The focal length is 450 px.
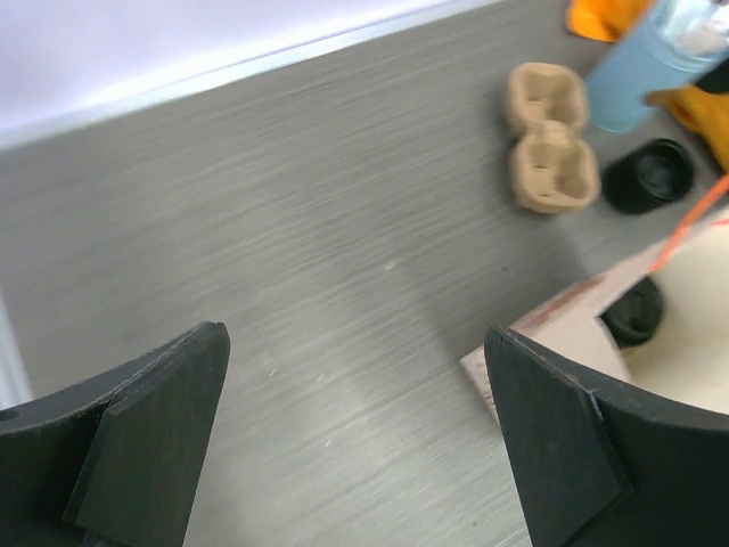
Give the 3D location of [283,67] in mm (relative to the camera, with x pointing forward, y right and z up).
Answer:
(634, -117, 296)

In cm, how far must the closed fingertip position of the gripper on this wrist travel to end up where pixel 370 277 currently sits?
42.0

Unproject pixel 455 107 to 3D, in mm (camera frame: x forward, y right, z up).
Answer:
(655, 132, 247)

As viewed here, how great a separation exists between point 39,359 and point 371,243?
40.4 cm

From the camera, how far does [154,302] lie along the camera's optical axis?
0.524m

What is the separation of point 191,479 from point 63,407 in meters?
0.052

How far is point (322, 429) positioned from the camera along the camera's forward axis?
0.513 meters

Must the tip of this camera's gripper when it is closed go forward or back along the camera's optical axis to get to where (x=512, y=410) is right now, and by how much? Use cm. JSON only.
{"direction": "back", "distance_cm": 2.6}

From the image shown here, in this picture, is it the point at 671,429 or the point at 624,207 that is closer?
the point at 671,429

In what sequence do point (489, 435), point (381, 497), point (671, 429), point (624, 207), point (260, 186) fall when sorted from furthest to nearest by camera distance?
point (624, 207), point (260, 186), point (489, 435), point (381, 497), point (671, 429)

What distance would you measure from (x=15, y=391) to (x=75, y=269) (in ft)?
0.475

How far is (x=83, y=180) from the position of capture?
0.551 metres

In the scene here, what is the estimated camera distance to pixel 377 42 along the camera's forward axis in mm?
667

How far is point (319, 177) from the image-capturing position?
0.596m

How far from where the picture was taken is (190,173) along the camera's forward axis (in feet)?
1.878

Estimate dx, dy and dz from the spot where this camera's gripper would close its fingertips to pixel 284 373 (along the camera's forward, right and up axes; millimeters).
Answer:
(374, -92, -96)

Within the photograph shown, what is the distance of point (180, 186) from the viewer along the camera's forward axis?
22.30 inches

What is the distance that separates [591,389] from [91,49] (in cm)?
63.7

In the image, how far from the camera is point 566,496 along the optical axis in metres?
0.091

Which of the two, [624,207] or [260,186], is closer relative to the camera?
[260,186]

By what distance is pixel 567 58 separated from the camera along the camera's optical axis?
71.0 cm

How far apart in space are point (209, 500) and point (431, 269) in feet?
1.220

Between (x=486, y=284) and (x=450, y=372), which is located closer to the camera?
(x=450, y=372)

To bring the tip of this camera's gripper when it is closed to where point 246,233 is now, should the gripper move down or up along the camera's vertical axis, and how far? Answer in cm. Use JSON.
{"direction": "up", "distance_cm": 7.2}

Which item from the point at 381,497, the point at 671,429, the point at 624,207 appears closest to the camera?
the point at 671,429

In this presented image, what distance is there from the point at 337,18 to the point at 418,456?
612 mm

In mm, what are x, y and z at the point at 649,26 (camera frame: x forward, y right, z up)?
(554, 356, 312)
